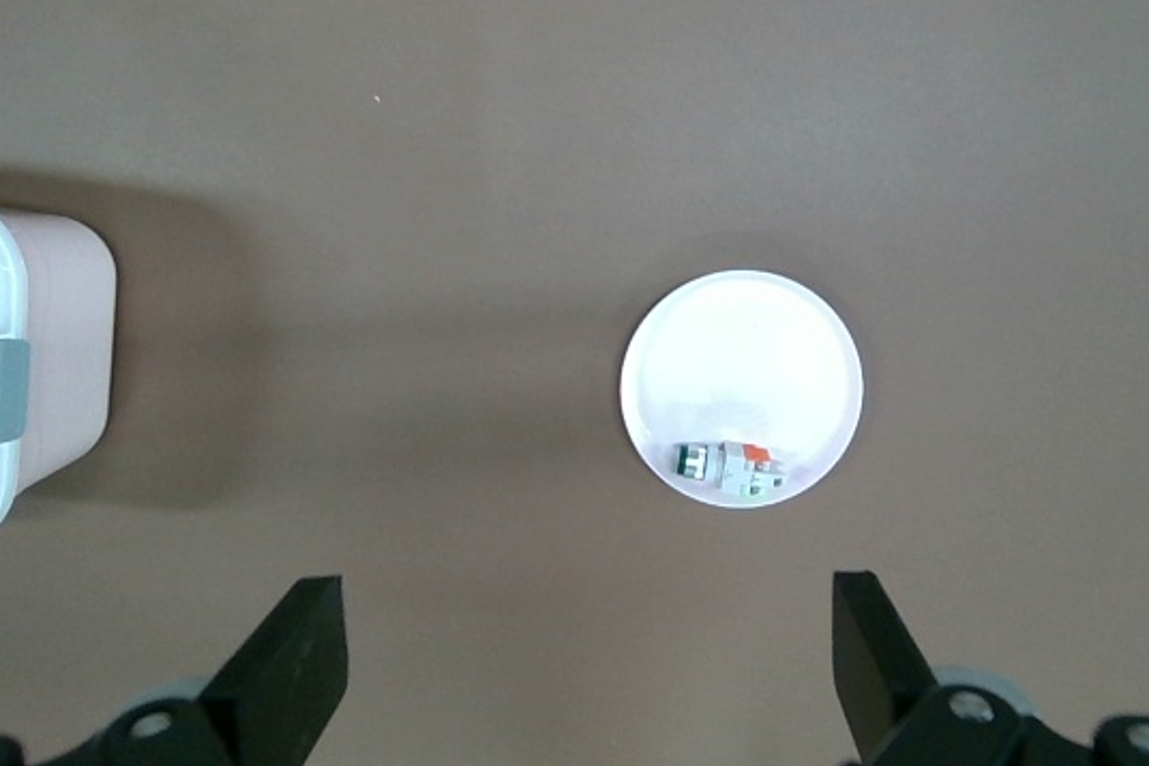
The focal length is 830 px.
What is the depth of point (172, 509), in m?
0.670
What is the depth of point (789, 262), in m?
0.640
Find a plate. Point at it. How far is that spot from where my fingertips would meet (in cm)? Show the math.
Where the fingertips would meet: at (588, 586), depth ≈ 16.4 cm
Plate: at (740, 357), depth ≈ 64.4 cm
Forward = object depth − fingertip depth = 64.4 − 16.4 = 48.0 cm
Right of the fingertips ≈ 8.6 cm
Down from the fingertips ≈ -0.3 cm
Distance = √(forward² + right² + down²) = √(48.0² + 8.6² + (-0.3)²) = 48.8 cm
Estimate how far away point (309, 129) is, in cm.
63.9
